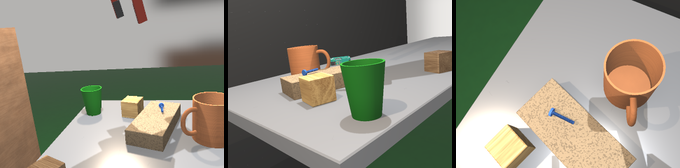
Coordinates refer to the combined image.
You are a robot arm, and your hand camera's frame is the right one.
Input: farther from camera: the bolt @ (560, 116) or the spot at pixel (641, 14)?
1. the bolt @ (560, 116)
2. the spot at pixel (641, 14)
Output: 2
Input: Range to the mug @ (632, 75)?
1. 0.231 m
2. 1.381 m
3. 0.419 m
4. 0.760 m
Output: 3
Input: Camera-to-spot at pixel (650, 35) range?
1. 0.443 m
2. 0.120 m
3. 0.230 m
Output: 1
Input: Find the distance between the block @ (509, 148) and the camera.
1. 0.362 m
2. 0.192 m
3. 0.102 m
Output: 1
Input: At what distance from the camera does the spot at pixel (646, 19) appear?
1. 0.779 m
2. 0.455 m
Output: 2
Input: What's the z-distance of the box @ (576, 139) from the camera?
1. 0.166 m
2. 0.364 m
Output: 2
